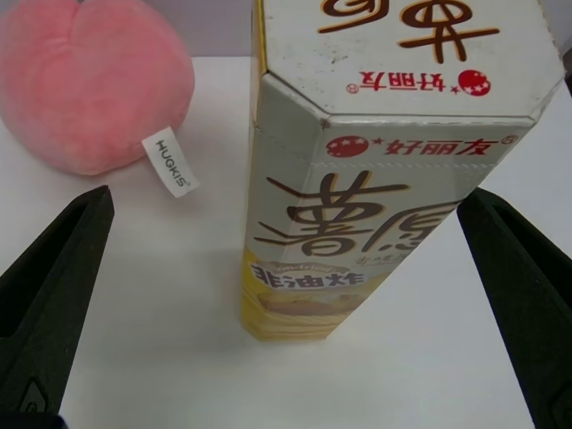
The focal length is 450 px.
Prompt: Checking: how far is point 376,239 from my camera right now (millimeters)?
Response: 134 millimetres

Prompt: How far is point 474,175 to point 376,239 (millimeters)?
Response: 38 millimetres

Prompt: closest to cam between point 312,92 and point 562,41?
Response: point 312,92

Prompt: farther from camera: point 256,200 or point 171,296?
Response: point 171,296

